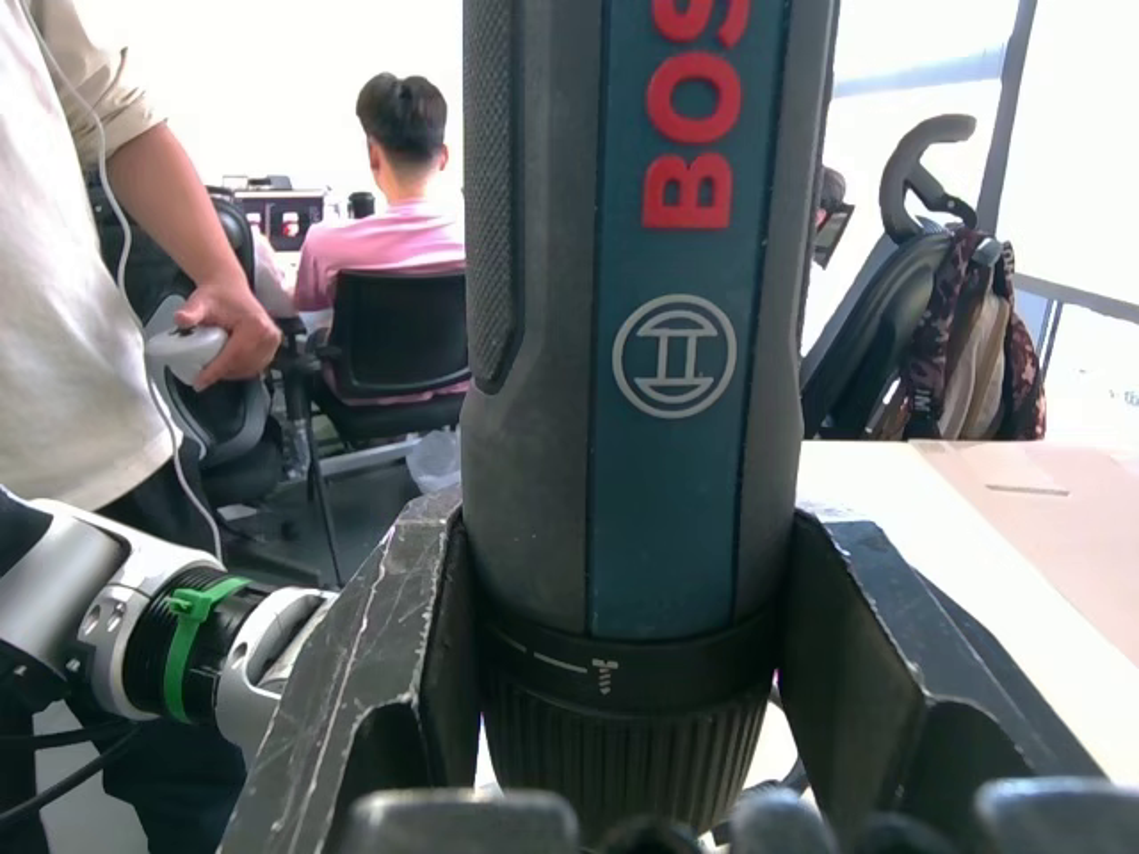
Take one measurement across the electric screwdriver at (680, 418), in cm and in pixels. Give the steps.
Physical size ~ 3.4 cm
Edge pixels: (463, 417), (799, 419)
Size in pixels = sqrt((799 - 463)**2 + (419 - 417)**2) = 336 px
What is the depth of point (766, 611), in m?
0.078
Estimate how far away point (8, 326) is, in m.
0.534
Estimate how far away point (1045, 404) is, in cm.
94.7
